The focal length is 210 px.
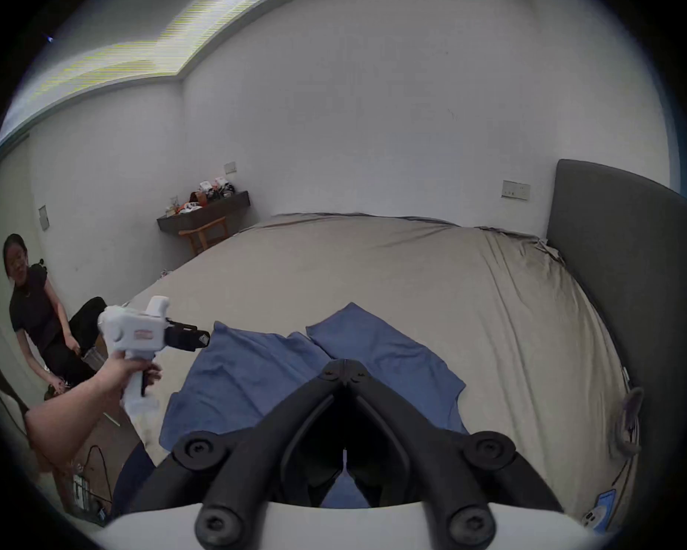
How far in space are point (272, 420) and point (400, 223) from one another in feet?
4.033

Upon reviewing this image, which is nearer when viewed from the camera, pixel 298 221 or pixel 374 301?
pixel 374 301

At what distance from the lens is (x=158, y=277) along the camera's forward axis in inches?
67.28

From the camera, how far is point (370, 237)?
1031 mm

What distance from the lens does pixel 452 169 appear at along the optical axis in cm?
98.4

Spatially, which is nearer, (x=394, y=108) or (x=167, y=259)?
(x=394, y=108)

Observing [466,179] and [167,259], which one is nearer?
[466,179]

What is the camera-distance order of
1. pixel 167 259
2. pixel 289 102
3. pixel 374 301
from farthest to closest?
pixel 167 259 > pixel 289 102 > pixel 374 301

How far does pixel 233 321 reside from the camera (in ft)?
1.860

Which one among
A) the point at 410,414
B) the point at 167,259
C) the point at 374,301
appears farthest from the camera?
the point at 167,259

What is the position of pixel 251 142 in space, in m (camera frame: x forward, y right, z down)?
(1.398, -0.752, -1.082)

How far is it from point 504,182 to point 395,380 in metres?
1.184

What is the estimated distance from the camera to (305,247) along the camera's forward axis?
989mm

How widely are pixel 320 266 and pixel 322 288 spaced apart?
0.508 feet

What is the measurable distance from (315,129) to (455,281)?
4.077 feet

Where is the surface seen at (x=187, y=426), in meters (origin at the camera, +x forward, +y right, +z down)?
(0.276, -0.318, 0.307)

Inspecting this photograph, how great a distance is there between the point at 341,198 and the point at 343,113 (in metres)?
0.570

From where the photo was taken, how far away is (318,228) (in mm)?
1220

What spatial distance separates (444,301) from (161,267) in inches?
100.45

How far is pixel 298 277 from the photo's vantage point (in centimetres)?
76.0

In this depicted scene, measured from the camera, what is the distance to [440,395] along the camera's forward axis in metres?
0.332

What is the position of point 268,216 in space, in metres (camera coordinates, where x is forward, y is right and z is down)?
(1.721, -0.650, -0.509)

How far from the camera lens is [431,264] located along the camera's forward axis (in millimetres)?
754
